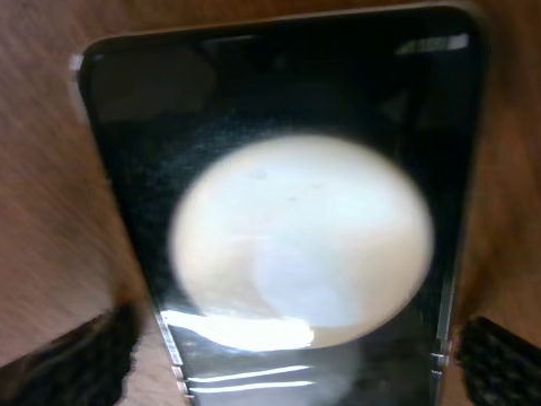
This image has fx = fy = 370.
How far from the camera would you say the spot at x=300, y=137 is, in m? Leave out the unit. 0.077
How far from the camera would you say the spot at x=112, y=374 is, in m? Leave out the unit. 0.089
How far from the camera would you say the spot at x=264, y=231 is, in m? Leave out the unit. 0.084
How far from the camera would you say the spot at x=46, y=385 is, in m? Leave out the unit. 0.069
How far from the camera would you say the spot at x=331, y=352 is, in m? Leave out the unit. 0.103
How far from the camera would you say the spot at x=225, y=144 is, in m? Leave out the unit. 0.079
